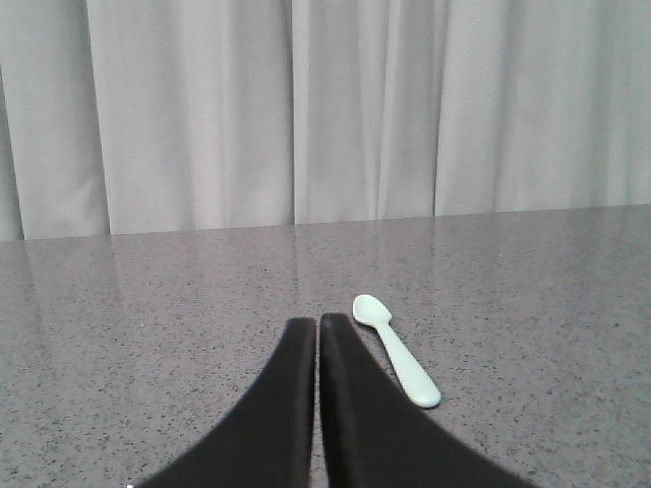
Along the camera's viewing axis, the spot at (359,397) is 8 centimeters out.
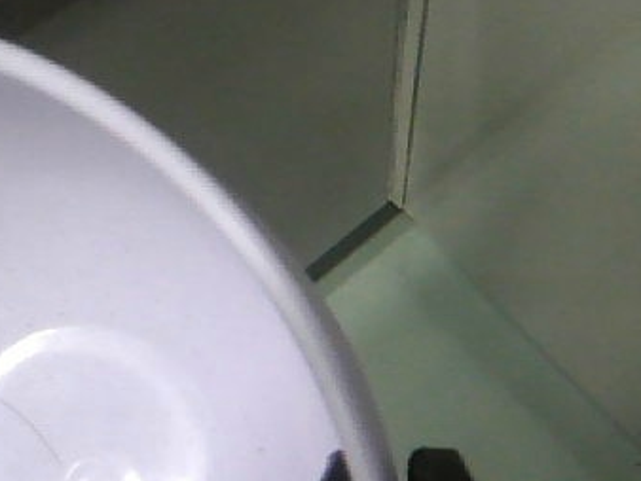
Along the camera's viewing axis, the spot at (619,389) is 96 centimeters out.
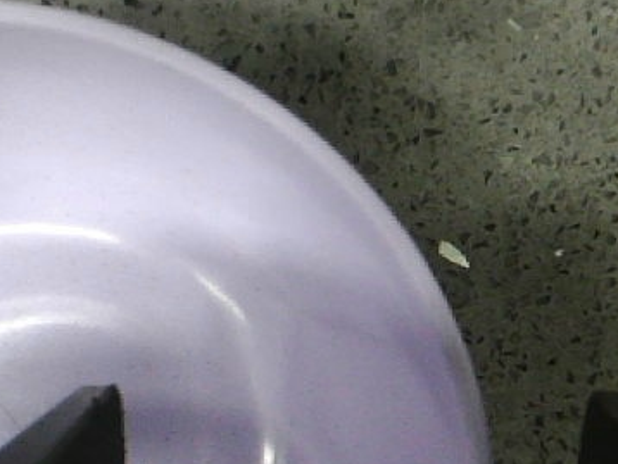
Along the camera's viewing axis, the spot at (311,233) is 13 centimeters out.
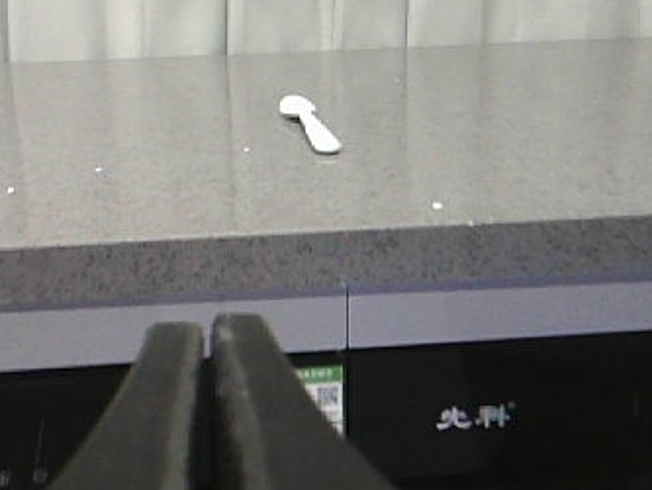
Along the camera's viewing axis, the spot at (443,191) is 68 centimeters out.
